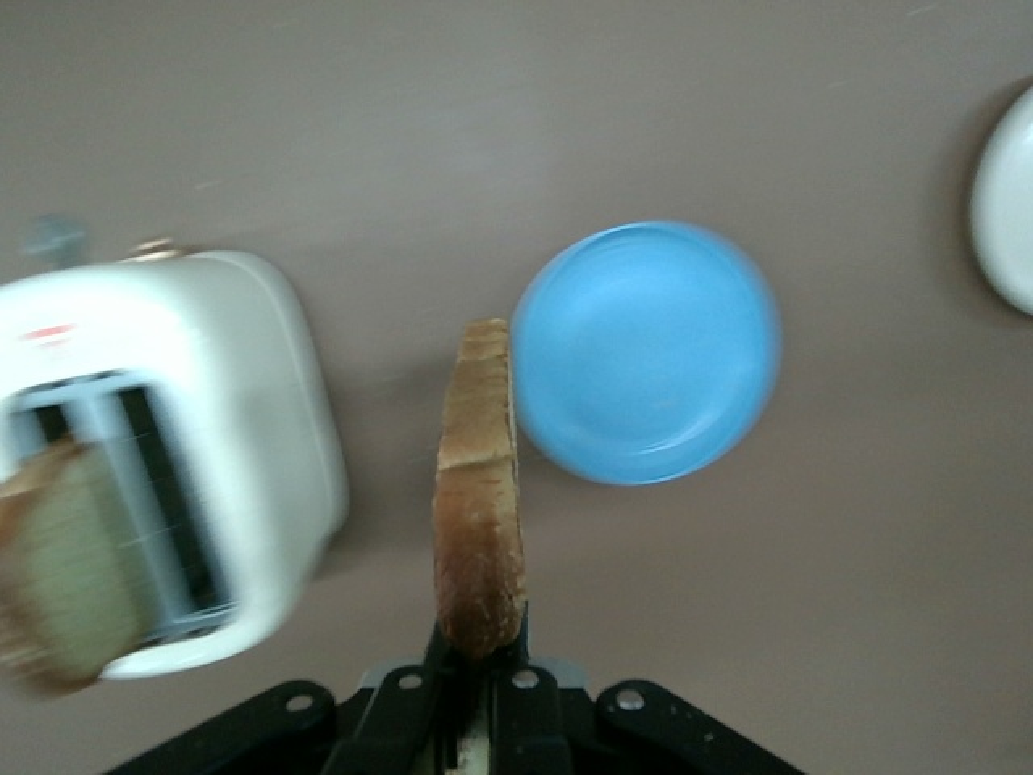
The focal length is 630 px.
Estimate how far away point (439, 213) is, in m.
0.455
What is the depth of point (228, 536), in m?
0.327
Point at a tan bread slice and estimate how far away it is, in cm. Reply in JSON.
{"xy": [480, 499], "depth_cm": 12.6}
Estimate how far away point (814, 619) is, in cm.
56.3
